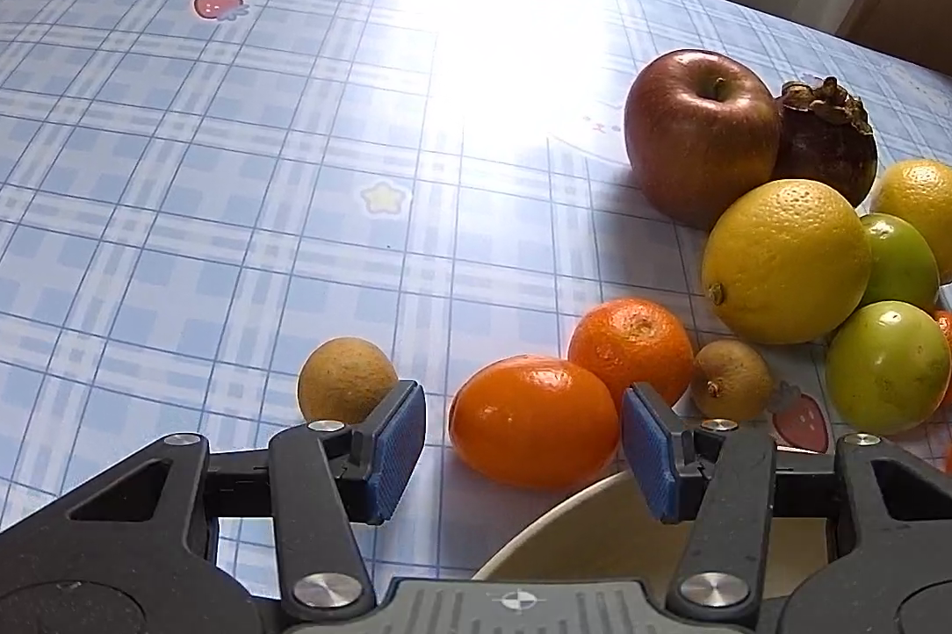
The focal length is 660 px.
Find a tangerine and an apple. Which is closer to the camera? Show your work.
Tangerine: at (531, 421), depth ≈ 15.4 cm
Apple: at (702, 123), depth ≈ 21.9 cm
Depths: 15.4 < 21.9
Answer: tangerine
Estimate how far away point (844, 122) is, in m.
0.24
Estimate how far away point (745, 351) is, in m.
0.19
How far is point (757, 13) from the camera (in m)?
0.44
